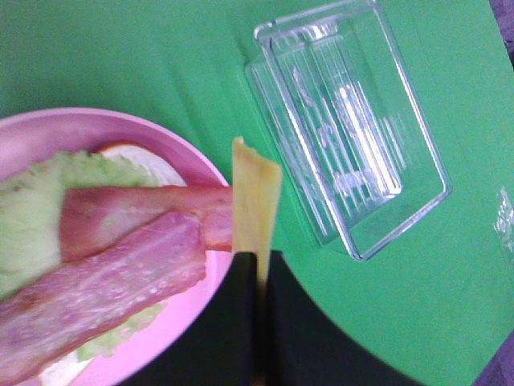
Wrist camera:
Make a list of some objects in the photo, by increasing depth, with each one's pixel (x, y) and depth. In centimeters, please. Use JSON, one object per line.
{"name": "lettuce leaf", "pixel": [31, 199], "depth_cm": 21.6}
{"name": "bacon strip", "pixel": [72, 304], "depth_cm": 21.7}
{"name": "bacon strip", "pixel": [93, 219], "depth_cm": 22.7}
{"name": "pink bowl", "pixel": [26, 139], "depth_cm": 22.9}
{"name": "clear plastic container", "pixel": [331, 85], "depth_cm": 37.5}

